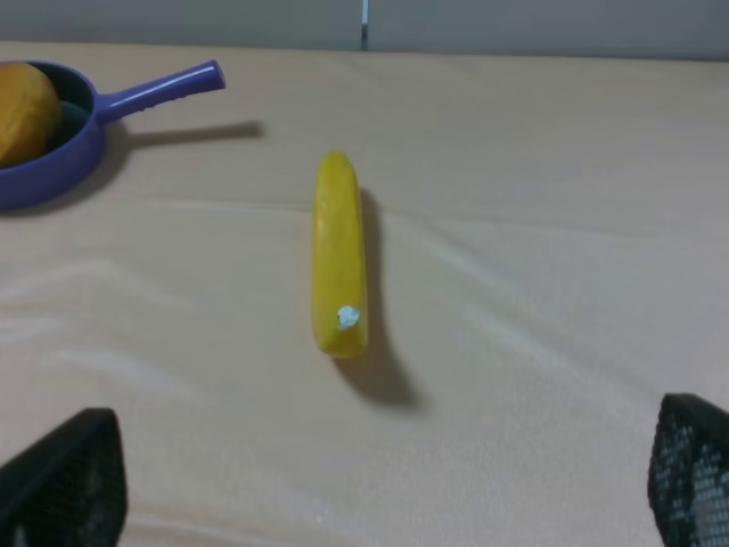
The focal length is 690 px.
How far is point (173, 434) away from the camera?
0.408 meters

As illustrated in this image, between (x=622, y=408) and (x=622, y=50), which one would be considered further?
(x=622, y=50)

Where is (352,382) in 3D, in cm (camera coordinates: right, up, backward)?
(-0.9, -6.8, -43.5)

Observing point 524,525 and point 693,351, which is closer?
point 524,525

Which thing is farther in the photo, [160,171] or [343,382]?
[160,171]

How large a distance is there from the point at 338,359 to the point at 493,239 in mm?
157

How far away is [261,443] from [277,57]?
1.303 ft

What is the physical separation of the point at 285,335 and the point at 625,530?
9.09 inches

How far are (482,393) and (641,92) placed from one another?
0.371 metres

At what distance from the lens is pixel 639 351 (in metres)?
0.459

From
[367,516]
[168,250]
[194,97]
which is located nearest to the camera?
[367,516]

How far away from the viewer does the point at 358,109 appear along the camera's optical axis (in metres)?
0.614

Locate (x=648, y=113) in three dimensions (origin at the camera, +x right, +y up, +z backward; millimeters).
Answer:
(253, 145, -629)

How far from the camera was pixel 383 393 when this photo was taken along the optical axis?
0.431 meters

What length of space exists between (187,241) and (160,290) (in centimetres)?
4.8

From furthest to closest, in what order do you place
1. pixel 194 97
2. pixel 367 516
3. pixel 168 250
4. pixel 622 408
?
pixel 194 97, pixel 168 250, pixel 622 408, pixel 367 516

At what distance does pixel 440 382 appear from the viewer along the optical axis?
1.437 ft

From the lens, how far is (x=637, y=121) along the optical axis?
620 millimetres

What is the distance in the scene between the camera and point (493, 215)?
0.536 meters

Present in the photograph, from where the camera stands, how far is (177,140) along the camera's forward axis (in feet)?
1.895

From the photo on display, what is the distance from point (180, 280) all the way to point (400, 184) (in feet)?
0.618

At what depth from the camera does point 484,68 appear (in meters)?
0.663

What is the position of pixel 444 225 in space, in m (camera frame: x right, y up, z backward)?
(0.059, 0.038, -0.528)
